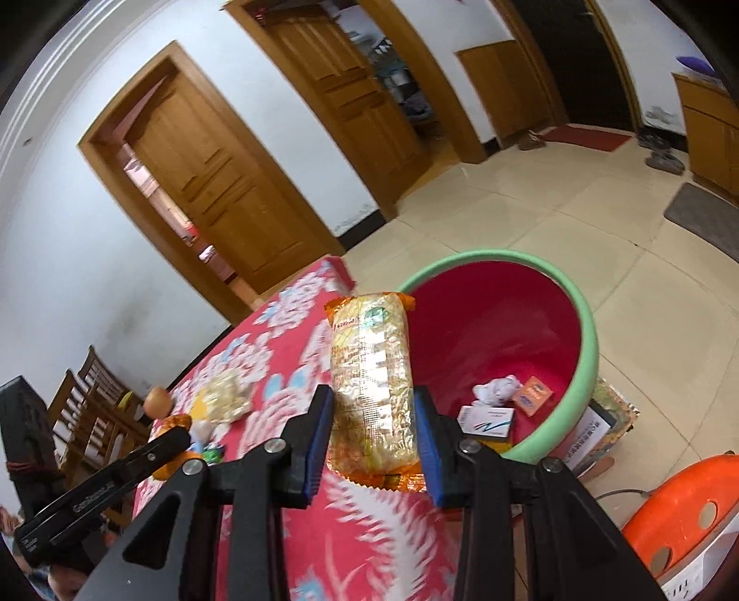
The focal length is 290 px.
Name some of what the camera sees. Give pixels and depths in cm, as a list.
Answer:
- white box [487,421]: 38.1 cm
- crumpled tissue [497,389]: 39.4 cm
- long snack packet [372,384]: 11.8 cm
- small orange box [534,396]: 34.6 cm
- red bin [587,333]: 15.9 cm

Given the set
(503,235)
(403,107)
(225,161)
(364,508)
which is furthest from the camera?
(403,107)

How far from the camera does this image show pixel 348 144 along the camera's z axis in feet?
5.042

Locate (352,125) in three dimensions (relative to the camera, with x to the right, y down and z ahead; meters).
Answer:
(-0.135, -1.432, 1.709)

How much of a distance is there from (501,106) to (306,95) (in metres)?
1.464

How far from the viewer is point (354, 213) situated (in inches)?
70.42

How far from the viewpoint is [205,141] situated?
142.9 centimetres

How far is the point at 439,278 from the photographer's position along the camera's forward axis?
32.3cm

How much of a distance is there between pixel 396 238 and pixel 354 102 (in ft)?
3.857

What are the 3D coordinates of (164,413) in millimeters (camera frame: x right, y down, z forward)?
(-424, 189, 445)

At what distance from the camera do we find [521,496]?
0.062m

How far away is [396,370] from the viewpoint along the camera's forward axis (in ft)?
0.390

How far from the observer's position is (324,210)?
5.641 ft

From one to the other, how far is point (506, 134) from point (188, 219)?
263.1 cm

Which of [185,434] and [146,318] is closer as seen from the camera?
[185,434]

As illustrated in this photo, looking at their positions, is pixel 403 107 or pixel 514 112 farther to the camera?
pixel 403 107

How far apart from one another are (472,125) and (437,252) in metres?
1.251

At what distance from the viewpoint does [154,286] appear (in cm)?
156.0
